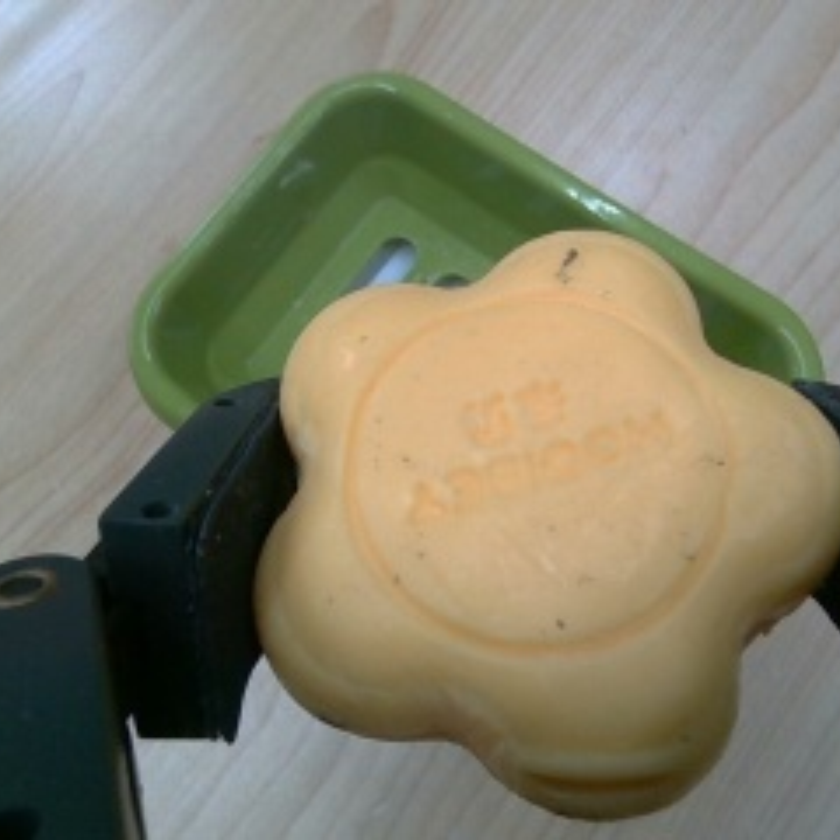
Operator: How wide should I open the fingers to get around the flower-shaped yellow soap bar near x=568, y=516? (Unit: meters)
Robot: 0.05
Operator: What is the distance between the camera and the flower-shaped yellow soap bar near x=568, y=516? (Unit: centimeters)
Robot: 6
